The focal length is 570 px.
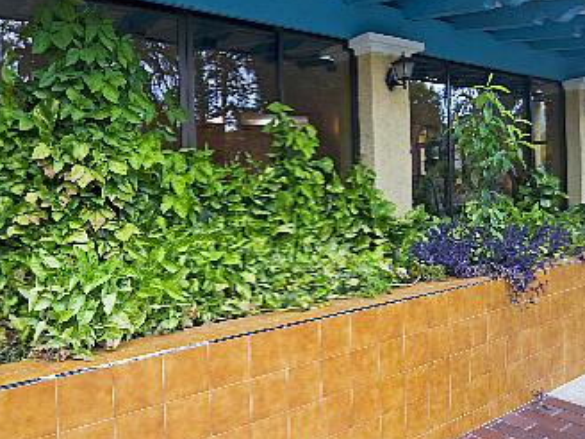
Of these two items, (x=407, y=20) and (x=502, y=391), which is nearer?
(x=502, y=391)

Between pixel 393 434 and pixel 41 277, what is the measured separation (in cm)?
181

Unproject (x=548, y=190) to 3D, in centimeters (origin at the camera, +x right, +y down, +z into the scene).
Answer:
(266, -31, 597)

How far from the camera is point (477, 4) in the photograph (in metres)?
4.09

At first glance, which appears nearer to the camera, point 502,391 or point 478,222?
point 502,391

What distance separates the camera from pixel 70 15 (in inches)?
119

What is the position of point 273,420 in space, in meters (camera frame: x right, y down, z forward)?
(-0.08, 0.83, 2.41)

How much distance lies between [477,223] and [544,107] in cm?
324

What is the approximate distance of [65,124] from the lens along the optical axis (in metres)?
2.97

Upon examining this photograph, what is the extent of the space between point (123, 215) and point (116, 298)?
0.82 metres

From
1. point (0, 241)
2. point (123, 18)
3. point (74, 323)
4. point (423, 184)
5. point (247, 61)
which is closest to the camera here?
point (74, 323)

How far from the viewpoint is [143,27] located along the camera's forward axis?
351 cm

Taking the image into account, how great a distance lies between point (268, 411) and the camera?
7.85 feet

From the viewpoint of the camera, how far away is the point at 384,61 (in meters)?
4.50

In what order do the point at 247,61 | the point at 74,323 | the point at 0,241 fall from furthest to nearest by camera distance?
the point at 247,61
the point at 0,241
the point at 74,323

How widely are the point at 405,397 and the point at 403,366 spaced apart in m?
0.15

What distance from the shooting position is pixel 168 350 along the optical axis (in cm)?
210

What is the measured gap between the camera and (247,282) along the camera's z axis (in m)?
2.79

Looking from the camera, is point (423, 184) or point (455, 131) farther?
point (423, 184)

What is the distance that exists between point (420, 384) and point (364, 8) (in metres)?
2.91

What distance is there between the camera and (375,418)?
9.12 ft

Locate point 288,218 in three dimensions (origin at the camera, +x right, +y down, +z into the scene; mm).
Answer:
(-30, -9, 3651)

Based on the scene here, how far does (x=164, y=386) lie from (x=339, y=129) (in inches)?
114
